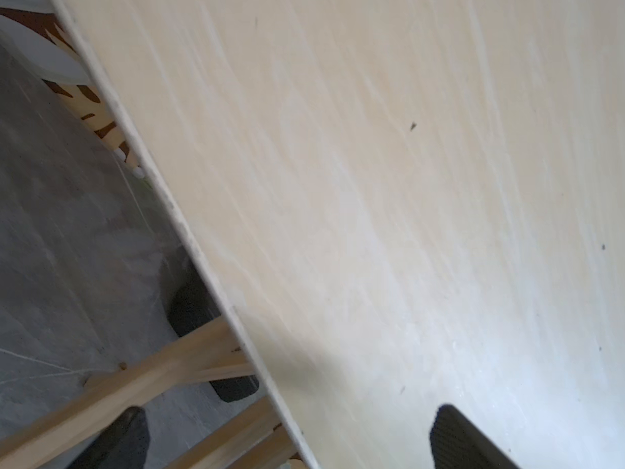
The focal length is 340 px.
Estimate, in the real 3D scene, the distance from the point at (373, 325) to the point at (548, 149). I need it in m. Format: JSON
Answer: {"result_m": 0.128}
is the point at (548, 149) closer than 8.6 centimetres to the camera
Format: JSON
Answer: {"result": false}
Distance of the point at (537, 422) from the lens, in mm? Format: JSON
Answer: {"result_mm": 184}
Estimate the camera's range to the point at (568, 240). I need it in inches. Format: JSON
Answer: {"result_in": 7.5}
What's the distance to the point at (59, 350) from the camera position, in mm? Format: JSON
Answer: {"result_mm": 282}
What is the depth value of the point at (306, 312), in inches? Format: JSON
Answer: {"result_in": 4.6}
